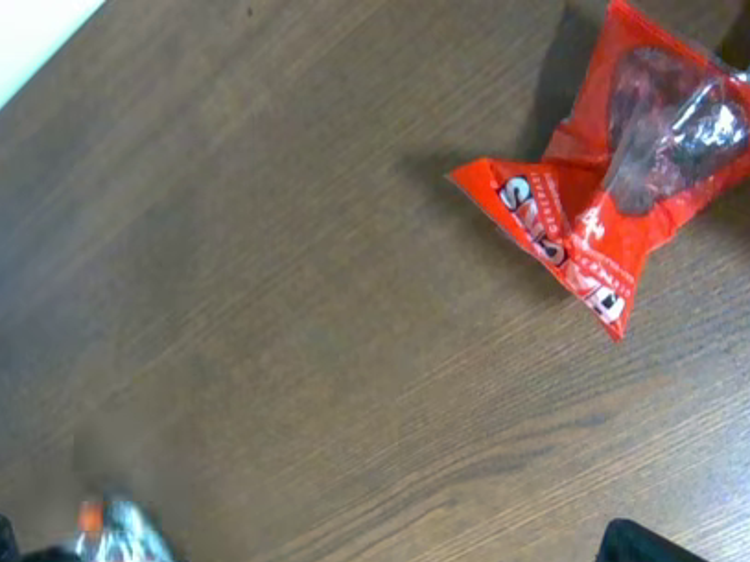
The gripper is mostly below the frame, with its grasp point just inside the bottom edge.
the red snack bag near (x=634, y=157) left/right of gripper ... right
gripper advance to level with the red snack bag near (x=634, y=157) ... 225mm
